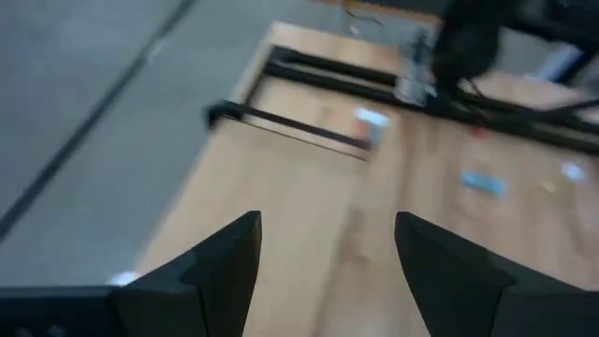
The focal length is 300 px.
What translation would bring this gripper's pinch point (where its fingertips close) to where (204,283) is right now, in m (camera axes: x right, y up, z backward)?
(-0.029, -0.003, 0.050)

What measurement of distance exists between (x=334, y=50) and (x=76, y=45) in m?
1.981

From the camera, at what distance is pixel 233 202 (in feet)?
1.172

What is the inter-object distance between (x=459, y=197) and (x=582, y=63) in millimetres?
533

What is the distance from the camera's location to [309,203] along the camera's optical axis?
0.360 m

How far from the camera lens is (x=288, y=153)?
0.392 meters

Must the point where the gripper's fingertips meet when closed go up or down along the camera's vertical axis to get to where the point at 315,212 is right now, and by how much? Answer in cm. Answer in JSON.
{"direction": "down", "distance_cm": 2.8}

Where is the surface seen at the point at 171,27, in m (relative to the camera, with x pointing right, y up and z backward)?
(-0.870, 0.958, -2.005)

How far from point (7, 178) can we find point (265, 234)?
1.751 metres

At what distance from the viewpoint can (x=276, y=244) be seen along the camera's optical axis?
0.334m

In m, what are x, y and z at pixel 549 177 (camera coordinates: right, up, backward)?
(0.459, -0.011, -0.556)

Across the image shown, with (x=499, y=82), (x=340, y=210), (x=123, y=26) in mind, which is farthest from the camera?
(x=123, y=26)

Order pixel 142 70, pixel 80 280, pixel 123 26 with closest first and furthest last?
pixel 80 280
pixel 142 70
pixel 123 26

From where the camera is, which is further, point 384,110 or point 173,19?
point 173,19

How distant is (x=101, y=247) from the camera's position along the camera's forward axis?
4.239 ft

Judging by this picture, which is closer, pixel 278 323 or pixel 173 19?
pixel 278 323

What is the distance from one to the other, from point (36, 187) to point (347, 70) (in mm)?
1580

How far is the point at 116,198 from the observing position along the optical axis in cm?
140.2

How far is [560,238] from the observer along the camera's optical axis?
1.635 feet

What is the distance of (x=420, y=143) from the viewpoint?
58.5 centimetres

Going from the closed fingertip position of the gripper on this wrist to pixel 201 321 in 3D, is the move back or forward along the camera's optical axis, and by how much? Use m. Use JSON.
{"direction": "back", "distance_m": 0.051}

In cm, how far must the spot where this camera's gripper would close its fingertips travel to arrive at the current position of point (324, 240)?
23.7

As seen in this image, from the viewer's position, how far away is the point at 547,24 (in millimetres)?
686

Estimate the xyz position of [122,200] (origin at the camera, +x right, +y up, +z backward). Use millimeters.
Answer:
(-836, -137, -1397)

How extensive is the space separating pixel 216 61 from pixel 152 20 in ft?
2.052

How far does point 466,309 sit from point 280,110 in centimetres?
57.4

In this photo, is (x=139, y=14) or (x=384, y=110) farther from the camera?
(x=139, y=14)
